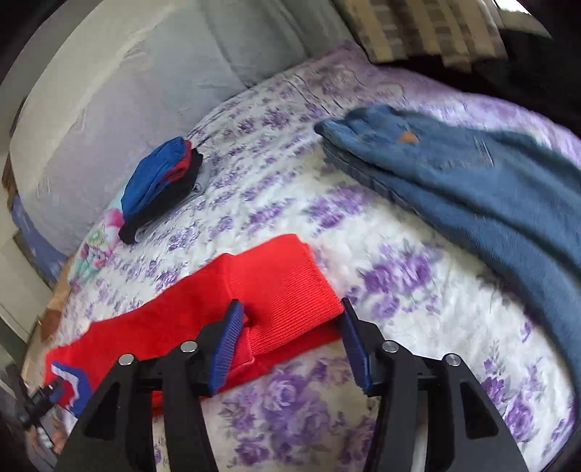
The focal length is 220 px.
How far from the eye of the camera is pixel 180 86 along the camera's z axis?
0.570 m

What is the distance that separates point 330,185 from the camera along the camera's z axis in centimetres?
22.3

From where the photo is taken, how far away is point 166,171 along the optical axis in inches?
16.73

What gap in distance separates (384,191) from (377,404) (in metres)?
0.144

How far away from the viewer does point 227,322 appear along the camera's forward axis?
0.097 m

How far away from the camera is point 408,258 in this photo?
4.65 inches

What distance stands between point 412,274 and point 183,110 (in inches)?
34.18

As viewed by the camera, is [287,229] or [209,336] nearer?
[209,336]

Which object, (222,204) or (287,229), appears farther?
(222,204)

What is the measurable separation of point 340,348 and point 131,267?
46.9cm

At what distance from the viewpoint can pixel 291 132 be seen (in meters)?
0.491

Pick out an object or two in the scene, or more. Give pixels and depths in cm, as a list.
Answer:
- ribbed red cuff [287, 287]: 12.5 cm

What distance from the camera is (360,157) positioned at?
18.7 centimetres

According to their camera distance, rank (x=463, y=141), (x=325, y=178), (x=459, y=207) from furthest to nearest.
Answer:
(x=325, y=178) > (x=463, y=141) > (x=459, y=207)

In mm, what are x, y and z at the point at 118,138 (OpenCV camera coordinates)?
(-735, -464, 650)

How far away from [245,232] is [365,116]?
8.81 inches

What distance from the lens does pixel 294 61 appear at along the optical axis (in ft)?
1.910

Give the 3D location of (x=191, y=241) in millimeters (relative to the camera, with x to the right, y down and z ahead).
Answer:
(-148, -9, 306)
